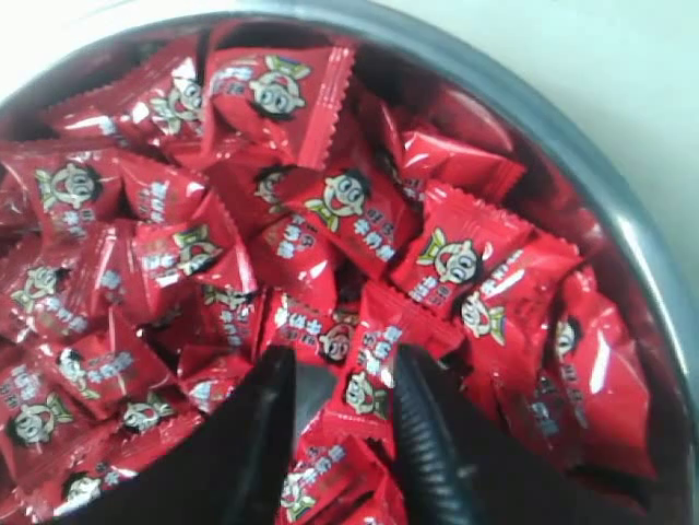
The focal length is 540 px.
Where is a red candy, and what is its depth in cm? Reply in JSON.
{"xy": [470, 235], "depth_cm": 13.5}
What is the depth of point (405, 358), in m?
0.108
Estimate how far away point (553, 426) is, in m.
0.135
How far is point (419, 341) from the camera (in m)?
0.142
